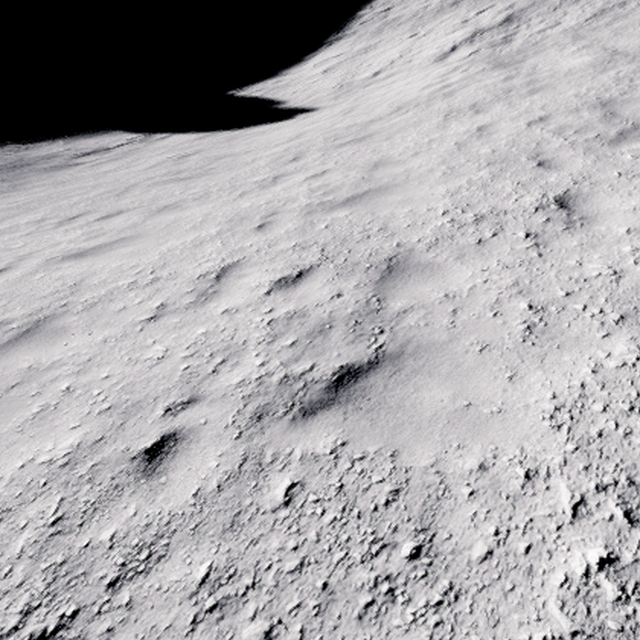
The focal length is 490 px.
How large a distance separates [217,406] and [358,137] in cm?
872

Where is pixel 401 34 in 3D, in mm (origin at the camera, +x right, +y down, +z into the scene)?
(4208, -14772, 23321)

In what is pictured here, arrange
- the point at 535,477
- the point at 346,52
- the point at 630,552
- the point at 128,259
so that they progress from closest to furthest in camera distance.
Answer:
the point at 630,552
the point at 535,477
the point at 128,259
the point at 346,52

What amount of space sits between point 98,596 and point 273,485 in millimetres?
1014

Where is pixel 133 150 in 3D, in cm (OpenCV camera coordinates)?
(-635, -592, 1703)

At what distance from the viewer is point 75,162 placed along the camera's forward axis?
16883 mm

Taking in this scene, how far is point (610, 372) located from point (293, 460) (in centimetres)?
217

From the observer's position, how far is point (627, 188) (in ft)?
16.7

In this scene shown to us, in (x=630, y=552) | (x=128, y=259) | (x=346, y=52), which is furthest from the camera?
(x=346, y=52)

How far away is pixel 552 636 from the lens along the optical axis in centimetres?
215

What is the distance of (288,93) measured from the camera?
20.3 m

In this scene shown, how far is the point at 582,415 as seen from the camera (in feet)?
9.65

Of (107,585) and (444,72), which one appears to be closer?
(107,585)

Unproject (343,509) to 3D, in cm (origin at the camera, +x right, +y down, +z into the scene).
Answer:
(15, 106, 292)

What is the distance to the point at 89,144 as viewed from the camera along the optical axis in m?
19.1

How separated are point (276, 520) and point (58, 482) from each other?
1693mm

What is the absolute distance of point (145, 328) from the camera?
17.5ft

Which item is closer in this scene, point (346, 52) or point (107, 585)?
point (107, 585)

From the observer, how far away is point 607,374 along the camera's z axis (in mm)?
3123

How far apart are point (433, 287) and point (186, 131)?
1617 cm

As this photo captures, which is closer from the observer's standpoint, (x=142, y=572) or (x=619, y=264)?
(x=142, y=572)

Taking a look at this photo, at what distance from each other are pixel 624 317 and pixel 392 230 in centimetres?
304

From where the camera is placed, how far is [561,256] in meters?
4.38
